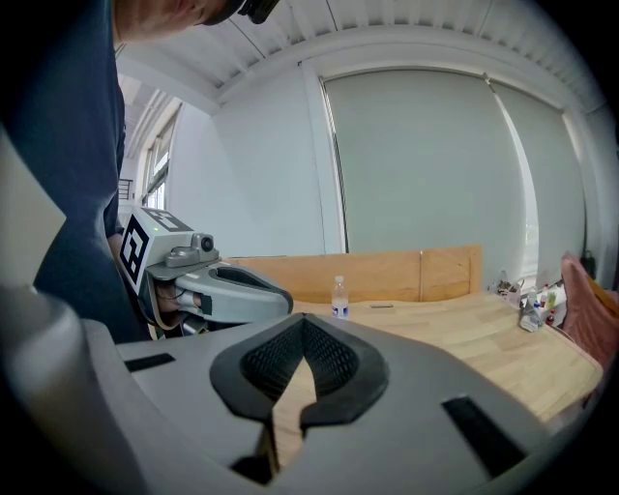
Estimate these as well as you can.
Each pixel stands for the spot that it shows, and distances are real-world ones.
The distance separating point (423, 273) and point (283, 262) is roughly 819 mm.
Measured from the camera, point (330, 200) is 858 mm away.
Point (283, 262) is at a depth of 926 mm.
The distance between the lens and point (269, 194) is 1020 mm.
